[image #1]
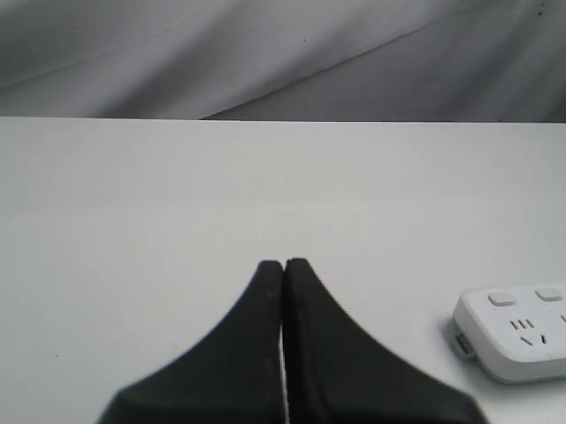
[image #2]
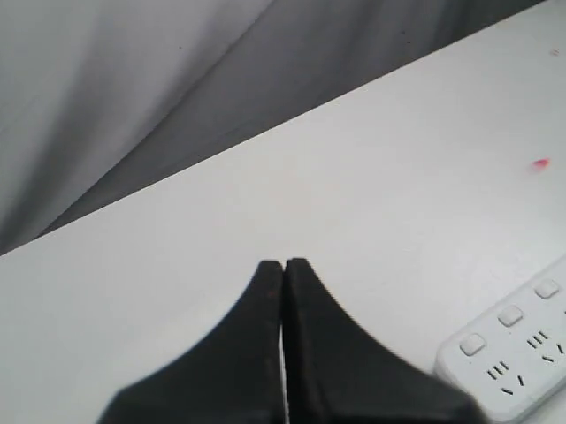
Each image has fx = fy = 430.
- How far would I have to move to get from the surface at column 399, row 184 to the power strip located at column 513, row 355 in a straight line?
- 24.1 cm or so.
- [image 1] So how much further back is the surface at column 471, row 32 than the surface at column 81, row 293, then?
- I'd say 56.8 cm.
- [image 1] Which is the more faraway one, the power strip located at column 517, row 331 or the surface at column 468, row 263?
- I'd go with the surface at column 468, row 263.
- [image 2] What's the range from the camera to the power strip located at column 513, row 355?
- The camera is 34.2 cm from the power strip located at column 513, row 355.
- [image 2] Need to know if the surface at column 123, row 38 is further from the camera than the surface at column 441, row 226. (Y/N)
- Y
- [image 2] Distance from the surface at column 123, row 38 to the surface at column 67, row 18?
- Close to 8.7 cm.
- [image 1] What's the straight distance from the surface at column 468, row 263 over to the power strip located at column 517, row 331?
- About 11.2 cm apart.
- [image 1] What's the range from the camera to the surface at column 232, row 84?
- 89.4 cm or so.
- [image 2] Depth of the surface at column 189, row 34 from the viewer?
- Roughly 78.4 cm from the viewpoint.
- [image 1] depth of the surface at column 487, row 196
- Roughly 52.8 cm from the viewpoint.
